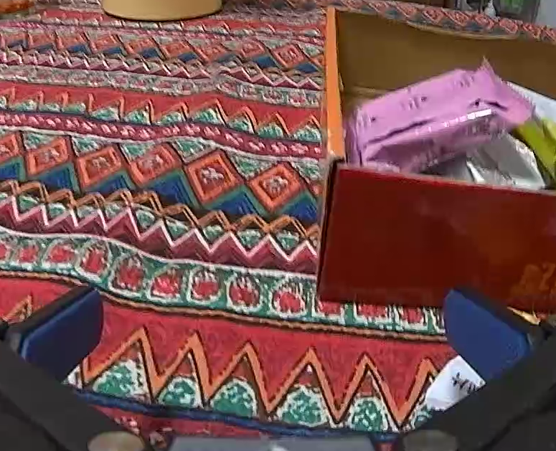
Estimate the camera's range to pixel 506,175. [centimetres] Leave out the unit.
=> 24.2
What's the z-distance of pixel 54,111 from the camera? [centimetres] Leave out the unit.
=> 35.3
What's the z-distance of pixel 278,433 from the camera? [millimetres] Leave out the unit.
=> 178
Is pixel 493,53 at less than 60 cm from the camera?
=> yes
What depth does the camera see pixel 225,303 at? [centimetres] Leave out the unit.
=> 22.5
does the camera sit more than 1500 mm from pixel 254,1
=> no
